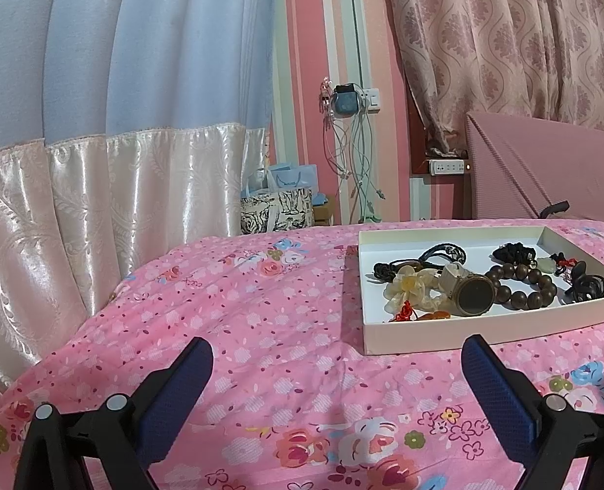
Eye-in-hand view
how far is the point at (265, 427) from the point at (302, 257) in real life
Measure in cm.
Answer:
28.9 cm
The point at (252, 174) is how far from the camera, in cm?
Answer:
Roughly 110.4 cm from the viewpoint.
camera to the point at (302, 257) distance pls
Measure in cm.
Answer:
The camera is 44.3 cm from the point at (302, 257).
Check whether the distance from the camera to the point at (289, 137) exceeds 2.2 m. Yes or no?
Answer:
no
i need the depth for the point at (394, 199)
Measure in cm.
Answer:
Roughly 110.9 cm.
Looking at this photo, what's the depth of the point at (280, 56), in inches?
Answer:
Approximately 45.1 in.
